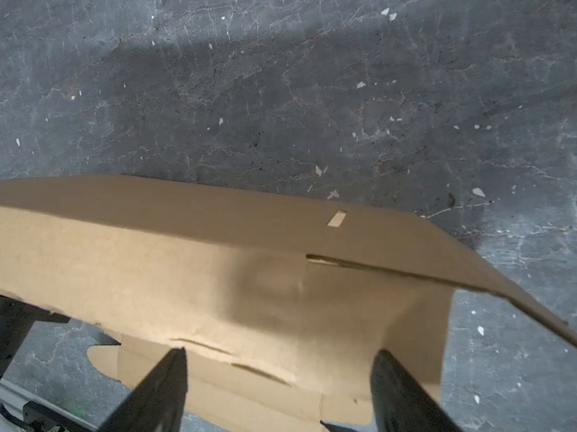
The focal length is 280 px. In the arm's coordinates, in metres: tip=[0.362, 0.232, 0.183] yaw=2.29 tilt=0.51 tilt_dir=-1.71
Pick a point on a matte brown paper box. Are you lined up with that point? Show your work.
Matte brown paper box: at (286, 285)
Spot straight below the gripper: (285, 348)
Gap right in the image ≈ 0.000 m
Gap up in the image ≈ 0.021 m
Image right, in the arm's axes = (cos(yaw), sin(yaw)) = (cos(2.29), sin(2.29)) = (-0.659, 0.752)
Image up, in the arm's axes = (-sin(yaw), cos(yaw)) = (-0.752, -0.659)
Move = gap right × image right + gap up × image up = 0.000 × (-0.659, 0.752) + 0.021 × (-0.752, -0.659) = (-0.016, -0.014) m
Goal = tip + move = (0.362, 0.232) + (-0.016, -0.014) = (0.346, 0.218) m
Distance to move = √((-0.016)² + (-0.014)²) = 0.021 m
Lined up (within 0.02 m)? 0.021 ≥ 0.02, so no
